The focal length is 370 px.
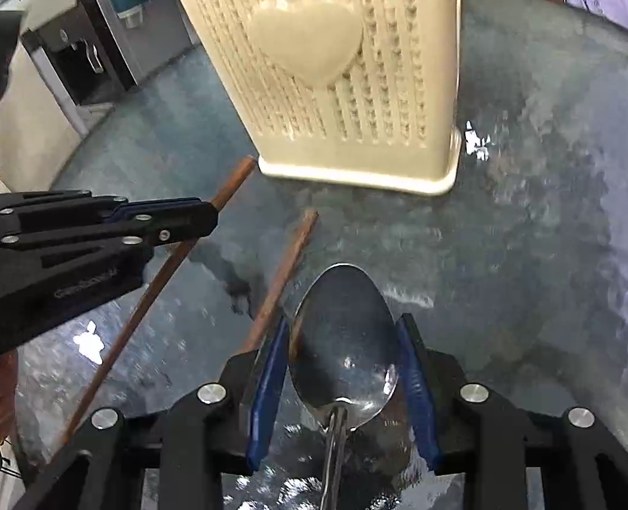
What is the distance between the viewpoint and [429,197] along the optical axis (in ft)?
0.68

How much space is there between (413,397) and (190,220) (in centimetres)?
13.1

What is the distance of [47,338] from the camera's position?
221 millimetres

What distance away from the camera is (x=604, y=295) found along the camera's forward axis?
5.72 inches

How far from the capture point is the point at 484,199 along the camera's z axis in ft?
0.65

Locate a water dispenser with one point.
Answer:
(102, 17)

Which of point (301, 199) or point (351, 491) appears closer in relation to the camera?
point (351, 491)

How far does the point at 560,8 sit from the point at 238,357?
56.6 centimetres

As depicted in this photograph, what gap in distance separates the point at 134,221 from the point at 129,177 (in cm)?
19.2

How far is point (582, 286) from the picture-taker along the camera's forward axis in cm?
15.2

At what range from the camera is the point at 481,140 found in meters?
0.23

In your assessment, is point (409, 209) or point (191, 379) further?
point (409, 209)

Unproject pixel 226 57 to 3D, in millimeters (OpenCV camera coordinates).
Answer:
(-50, -106, 175)

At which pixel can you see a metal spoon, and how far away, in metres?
[344, 351], 0.122 metres

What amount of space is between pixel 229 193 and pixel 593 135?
10.25 inches

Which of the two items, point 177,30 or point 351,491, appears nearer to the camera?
point 351,491

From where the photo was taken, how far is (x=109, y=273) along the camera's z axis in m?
0.11

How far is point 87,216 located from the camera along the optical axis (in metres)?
0.16

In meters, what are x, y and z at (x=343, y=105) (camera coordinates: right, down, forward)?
(0.014, -0.077, 0.177)
